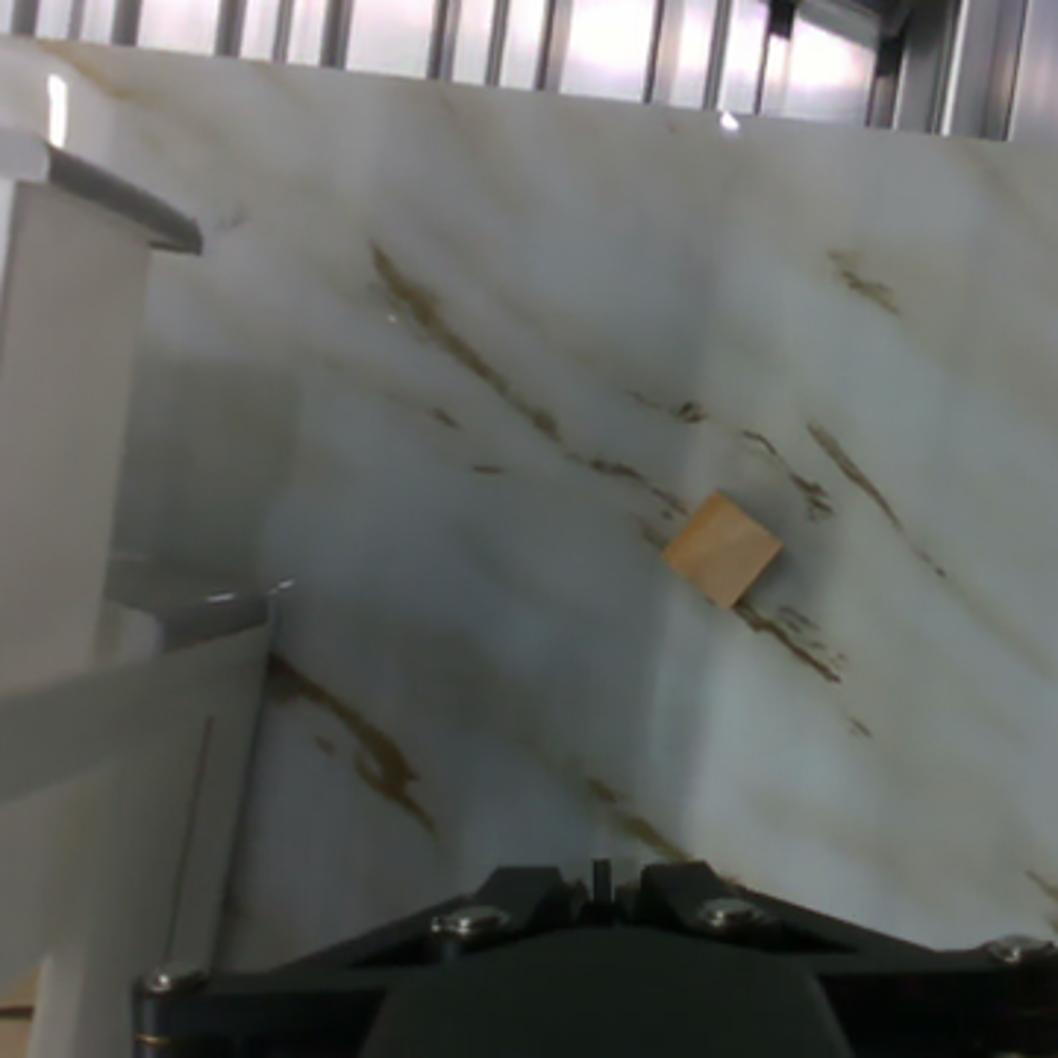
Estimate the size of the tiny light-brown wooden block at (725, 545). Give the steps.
True span: about 2.8 cm
Edges: (695, 583), (749, 517)
Apparent span = sqrt((749 - 695)^2 + (583 - 517)^2) = 85 px
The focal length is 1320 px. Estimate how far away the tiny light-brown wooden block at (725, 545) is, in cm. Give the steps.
Distance = focal length * true span / apparent span = 1320 * 2.8 / 85 = 43.5 cm
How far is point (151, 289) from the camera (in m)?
0.487
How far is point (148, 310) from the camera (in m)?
0.487
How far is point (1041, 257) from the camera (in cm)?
45.8
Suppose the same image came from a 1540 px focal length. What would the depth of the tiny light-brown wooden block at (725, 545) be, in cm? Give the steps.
Distance = focal length * true span / apparent span = 1540 * 2.8 / 85 = 50.7 cm
